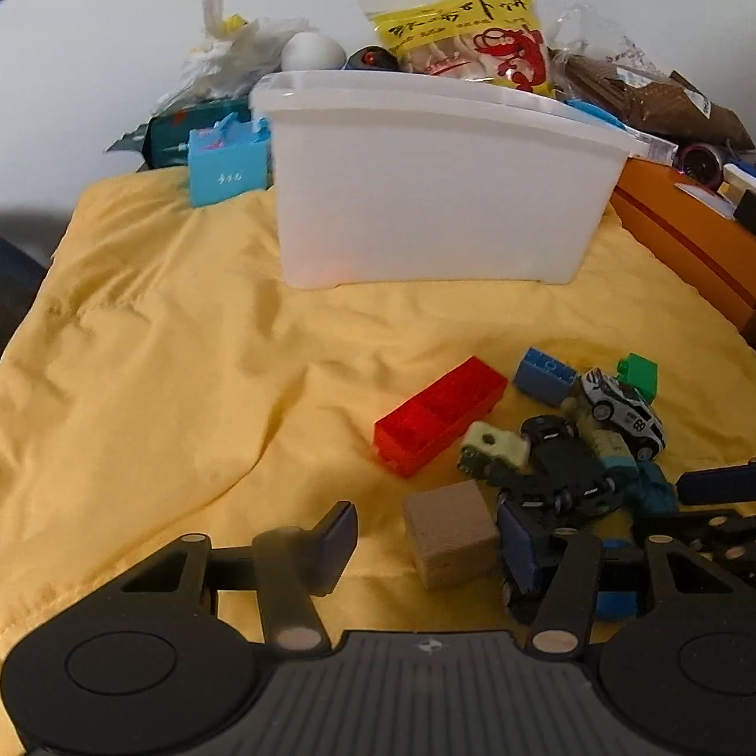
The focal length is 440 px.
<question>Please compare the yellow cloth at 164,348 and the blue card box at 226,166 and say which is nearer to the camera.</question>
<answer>That would be the yellow cloth.</answer>
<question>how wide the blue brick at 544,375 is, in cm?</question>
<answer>It's about 3.2 cm across.</answer>
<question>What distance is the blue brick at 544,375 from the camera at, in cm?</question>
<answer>22.7 cm, roughly.</answer>
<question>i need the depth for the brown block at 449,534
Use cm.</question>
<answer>Looks like 14.9 cm.</answer>
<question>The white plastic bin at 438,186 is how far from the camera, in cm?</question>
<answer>Depth: 24.3 cm.</answer>
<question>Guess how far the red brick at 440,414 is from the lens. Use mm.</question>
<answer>It's 196 mm away.</answer>
